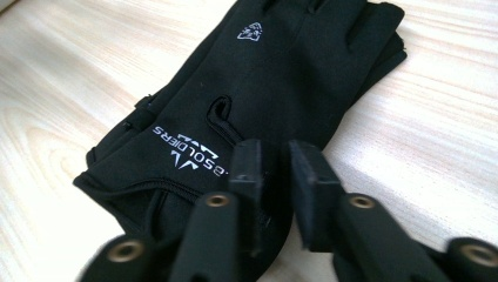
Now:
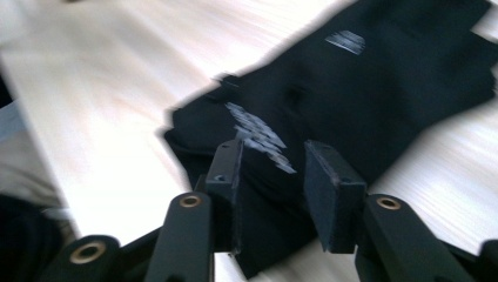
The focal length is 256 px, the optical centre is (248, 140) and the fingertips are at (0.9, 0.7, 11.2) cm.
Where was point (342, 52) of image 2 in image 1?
[247, 43]
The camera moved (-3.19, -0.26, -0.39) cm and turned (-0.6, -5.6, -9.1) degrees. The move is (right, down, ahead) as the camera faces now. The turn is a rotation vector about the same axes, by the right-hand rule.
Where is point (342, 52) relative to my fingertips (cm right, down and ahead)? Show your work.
In image 1: (247, 43)
Lens distortion: small
Corrected for the turn = (247, 43) rotated by (0.6, 5.6, 9.1) degrees = (288, 42)
Disparity in x = 288 - 342 = -54 px
Pixels from centre = 288 - 248 = 40 px
Depth = (focal length * move right - pixels from centre * move ahead) / disparity = (256 * (-3.19) - 40 * (-0.39)) / (-54) = (-816.64 - (-15.6)) / (-54) = -801.04 / (-54) = 14.8 cm
Right of the camera = (x - centre x) * depth / focal length = (342 - 248) * 14.8 / 256 = 5.4 cm
Down from the camera = (y - centre y) * depth / focal length = (52 - 140) * 14.8 / 256 = -5.1 cm
Offset = (right, down, depth) - fingertips = (5.4, -5.1, 14.8) - (0.9, 0.7, 11.2) = (4.5, -5.8, 3.6) cm
Between the fingers? no
